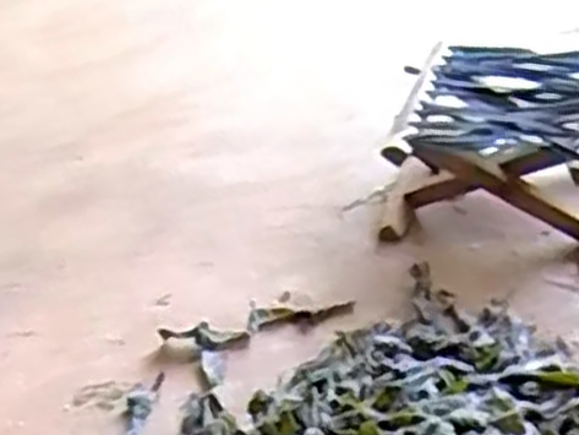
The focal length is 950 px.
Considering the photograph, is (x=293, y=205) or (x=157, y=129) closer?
(x=293, y=205)

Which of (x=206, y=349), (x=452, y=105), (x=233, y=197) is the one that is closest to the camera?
(x=206, y=349)

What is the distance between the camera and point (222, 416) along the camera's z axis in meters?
0.891

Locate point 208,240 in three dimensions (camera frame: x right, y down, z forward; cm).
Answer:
(-9.8, 2.8, 114.3)

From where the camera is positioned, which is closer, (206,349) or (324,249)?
(206,349)

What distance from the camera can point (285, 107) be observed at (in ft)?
4.751

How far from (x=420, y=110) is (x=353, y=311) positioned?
241 mm

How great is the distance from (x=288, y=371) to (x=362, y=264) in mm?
199

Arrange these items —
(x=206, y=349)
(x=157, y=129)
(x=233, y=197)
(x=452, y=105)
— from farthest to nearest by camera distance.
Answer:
1. (x=157, y=129)
2. (x=233, y=197)
3. (x=452, y=105)
4. (x=206, y=349)

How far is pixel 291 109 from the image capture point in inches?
56.77

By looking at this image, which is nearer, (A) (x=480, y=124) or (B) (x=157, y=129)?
(A) (x=480, y=124)

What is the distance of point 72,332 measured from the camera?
40.45 inches

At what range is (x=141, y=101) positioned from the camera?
1525 millimetres

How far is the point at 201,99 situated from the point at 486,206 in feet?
1.739

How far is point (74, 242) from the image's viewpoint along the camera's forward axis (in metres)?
1.174

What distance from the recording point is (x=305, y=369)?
0.929 metres

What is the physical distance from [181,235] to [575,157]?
469 mm

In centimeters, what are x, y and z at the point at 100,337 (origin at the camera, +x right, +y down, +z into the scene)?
(-20.3, 12.9, 101.6)

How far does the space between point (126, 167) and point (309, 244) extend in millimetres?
319

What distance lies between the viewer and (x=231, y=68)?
1.571m

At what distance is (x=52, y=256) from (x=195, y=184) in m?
0.213

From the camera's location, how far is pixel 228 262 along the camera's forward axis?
3.595 feet

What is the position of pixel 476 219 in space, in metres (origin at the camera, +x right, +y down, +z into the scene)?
(0.224, 0.003, 1.137)
